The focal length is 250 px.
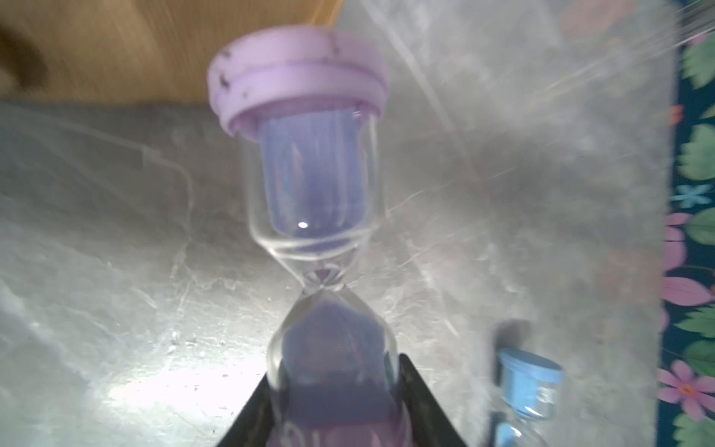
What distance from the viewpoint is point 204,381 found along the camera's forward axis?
0.155 meters

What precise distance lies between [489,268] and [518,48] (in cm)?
21.0

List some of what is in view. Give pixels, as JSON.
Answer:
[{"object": "lilac hourglass", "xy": [315, 175]}]

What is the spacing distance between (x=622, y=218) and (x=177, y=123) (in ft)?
1.517

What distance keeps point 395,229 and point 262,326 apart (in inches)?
4.63

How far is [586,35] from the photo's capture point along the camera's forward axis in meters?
0.288

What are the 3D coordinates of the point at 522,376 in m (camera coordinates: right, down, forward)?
(0.142, 0.114, 0.200)

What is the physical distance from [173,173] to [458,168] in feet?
0.715

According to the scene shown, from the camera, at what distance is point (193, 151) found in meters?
0.157

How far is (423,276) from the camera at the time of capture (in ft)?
0.679

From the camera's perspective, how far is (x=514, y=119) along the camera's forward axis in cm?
24.7

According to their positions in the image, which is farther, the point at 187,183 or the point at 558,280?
the point at 558,280

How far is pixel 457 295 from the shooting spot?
217mm

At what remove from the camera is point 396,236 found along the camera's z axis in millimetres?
200

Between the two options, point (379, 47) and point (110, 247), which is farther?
point (379, 47)

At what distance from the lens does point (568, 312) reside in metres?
0.262

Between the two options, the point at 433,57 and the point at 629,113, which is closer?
the point at 433,57

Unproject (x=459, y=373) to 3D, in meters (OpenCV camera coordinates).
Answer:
(0.098, 0.120, 0.215)
